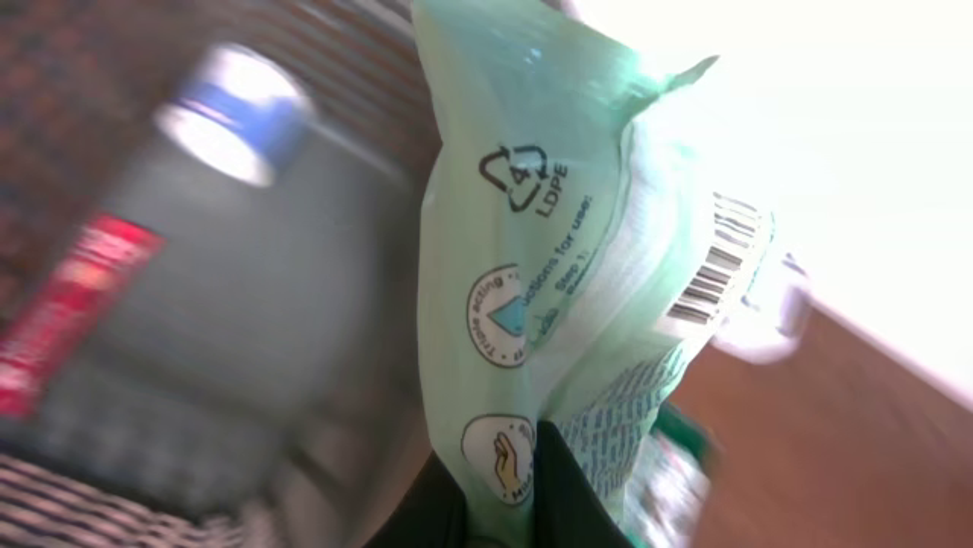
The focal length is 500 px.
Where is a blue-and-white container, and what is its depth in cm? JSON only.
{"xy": [237, 116], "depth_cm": 40.0}
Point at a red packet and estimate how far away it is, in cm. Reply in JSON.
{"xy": [116, 245], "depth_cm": 40.0}
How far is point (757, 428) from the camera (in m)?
0.623
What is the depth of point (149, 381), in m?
0.390
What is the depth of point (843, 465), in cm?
65.4
